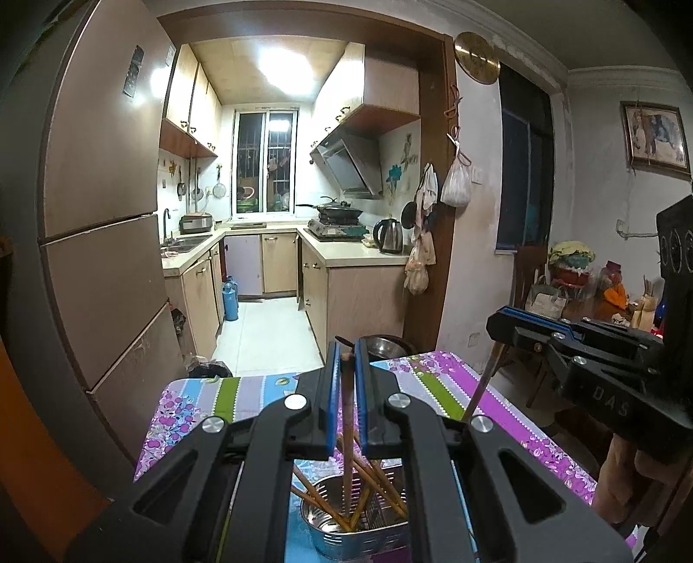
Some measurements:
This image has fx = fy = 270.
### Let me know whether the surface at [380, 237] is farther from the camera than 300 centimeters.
no

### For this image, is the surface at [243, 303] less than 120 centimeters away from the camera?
no

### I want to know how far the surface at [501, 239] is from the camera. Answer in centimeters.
Approximately 145.5 centimeters.

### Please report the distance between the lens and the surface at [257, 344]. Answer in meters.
I'd say 2.016 meters.

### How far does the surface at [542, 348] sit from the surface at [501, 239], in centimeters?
Roughly 163.0 centimeters in a straight line.

